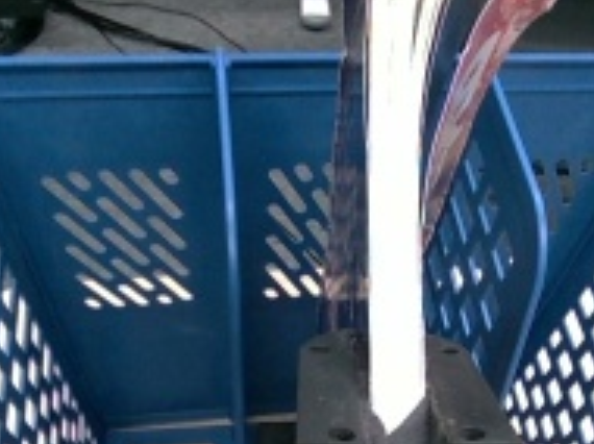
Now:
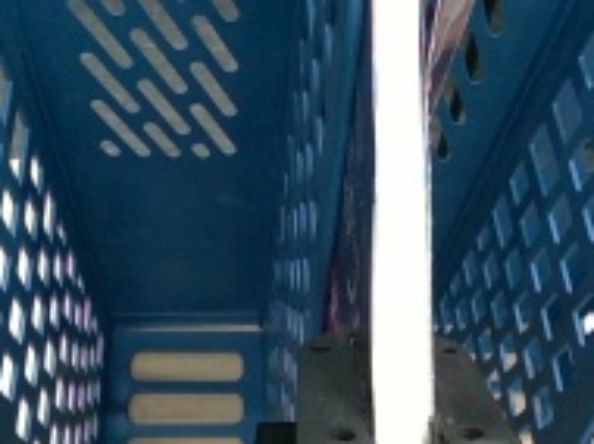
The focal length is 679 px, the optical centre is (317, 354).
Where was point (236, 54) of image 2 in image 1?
[183, 236]
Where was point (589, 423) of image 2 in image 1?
out of view
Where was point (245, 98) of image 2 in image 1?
[194, 262]
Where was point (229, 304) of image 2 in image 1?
[203, 403]
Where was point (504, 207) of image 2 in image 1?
hidden
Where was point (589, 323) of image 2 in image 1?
hidden
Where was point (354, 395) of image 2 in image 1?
on the gripper
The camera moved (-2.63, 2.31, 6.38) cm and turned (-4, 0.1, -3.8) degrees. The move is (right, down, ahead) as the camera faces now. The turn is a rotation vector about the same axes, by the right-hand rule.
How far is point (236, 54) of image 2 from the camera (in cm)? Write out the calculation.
In image 1: (183, 236)
Lens distortion: small
With the camera's turn undone = (183, 236) rotated by (4, -0.1, 3.8) degrees = (190, 178)
Disparity in y = 178 - 54 = 124 px
Pixels from centre = 178 - 354 = -176 px
Depth = (focal length * move down - pixels from centre * move ahead) / disparity = (679 * 2.31 - (-176) * 6.38) / 124 = (1568.49 - (-1122.88)) / 124 = 2691.37 / 124 = 21.7 cm
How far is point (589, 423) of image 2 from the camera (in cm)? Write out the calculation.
In image 1: out of view, so can't triangulate
Depth ~ 19.5 cm
